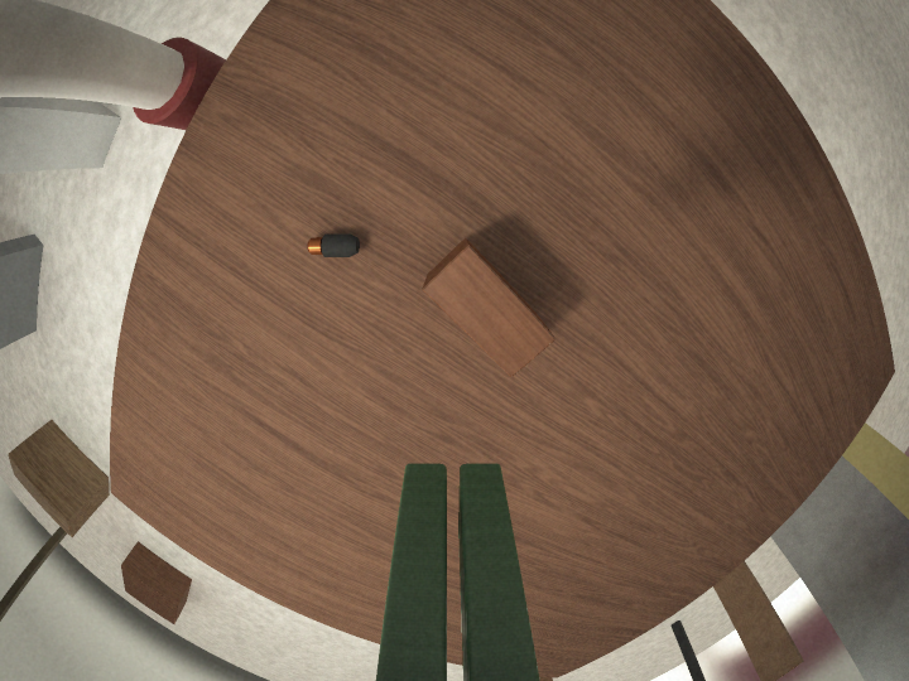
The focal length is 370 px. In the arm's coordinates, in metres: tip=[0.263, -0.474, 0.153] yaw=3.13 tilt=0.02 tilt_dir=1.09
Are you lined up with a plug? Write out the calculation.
Plug: pixel (335, 245)
Spot straight below the gripper: (452, 305)
Error right in the image ≈ -0.091 m
Error up in the image ≈ 0.037 m
Image right, in the arm's axes = (cos(yaw), sin(yaw)) = (cos(3.13), sin(3.13)) = (-1.000, 0.012)
Image up, in the arm's axes = (-sin(yaw), cos(yaw)) = (-0.012, -1.000)
Move = error right × image right + error up × image up = -0.091 × (-1.000, 0.012) + 0.037 × (-0.012, -1.000) = (0.091, -0.038) m
New position = tip + move = (0.263, -0.474) + (0.091, -0.038) = (0.354, -0.512) m
Length of the move = √(0.091² + (-0.038)²) = 0.099 m
Lined up (within 0.02 m)? 0.099 ≥ 0.02, so no
